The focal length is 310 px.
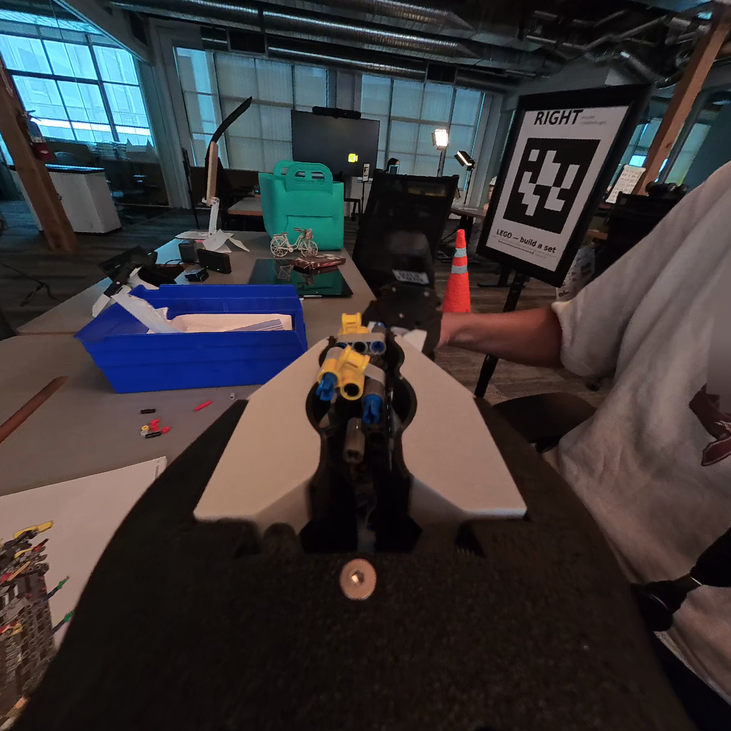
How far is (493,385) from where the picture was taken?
1.783 m

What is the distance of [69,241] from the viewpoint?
3398 millimetres

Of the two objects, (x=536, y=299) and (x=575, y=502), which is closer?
(x=575, y=502)

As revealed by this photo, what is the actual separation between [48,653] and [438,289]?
333.1 centimetres

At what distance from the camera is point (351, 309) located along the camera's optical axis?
2.644 ft

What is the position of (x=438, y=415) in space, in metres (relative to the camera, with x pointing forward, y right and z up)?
(0.088, 0.021, -0.014)

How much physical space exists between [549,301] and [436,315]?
331.4cm

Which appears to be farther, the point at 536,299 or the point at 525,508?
the point at 536,299

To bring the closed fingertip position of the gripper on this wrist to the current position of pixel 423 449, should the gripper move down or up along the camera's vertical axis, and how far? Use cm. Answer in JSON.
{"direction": "down", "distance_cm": 3.6}

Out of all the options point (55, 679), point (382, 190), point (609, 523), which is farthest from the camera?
point (382, 190)

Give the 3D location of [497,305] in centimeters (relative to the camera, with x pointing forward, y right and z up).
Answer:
(289.1, 124.0, 56.2)

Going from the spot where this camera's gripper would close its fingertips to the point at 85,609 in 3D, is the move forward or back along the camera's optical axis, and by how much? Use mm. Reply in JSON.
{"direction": "back", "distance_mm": 103}

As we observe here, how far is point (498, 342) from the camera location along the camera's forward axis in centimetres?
46.4

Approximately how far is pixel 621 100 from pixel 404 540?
27.91 inches

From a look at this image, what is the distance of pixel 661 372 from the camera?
30.1 centimetres

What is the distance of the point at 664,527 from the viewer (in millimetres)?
283

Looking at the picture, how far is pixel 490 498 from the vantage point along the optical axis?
2.60 inches

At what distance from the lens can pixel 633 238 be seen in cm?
185.8

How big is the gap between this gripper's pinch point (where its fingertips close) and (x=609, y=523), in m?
0.362

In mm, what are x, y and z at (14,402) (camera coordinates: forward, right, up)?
(427, -489, -52)

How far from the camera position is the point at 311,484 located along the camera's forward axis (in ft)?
0.227

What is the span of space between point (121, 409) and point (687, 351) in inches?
26.08

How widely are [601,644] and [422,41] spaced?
654.5cm

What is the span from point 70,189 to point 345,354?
561.7 centimetres

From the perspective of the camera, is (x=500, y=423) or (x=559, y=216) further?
(x=559, y=216)

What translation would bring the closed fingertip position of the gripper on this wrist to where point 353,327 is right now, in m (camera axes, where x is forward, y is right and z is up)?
(-0.017, -0.005, 0.002)

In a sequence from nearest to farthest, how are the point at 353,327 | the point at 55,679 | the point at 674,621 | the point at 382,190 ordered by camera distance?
the point at 55,679, the point at 353,327, the point at 674,621, the point at 382,190
